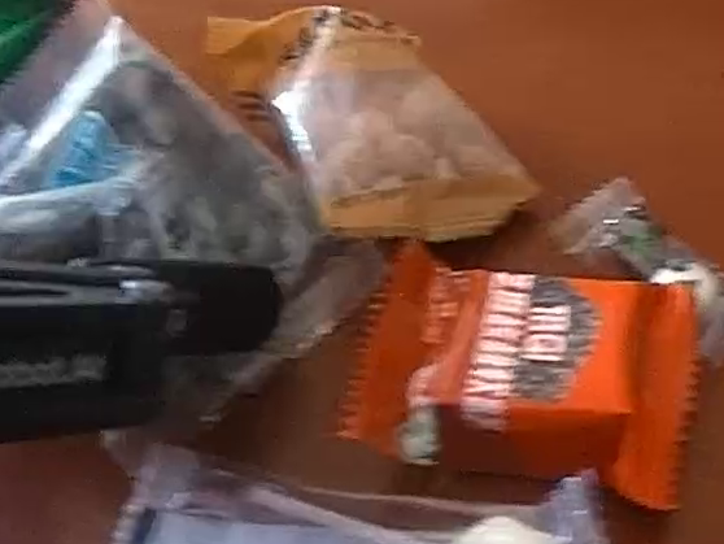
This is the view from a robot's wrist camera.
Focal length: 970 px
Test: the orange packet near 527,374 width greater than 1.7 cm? yes
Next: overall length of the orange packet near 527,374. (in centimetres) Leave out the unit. 6.6
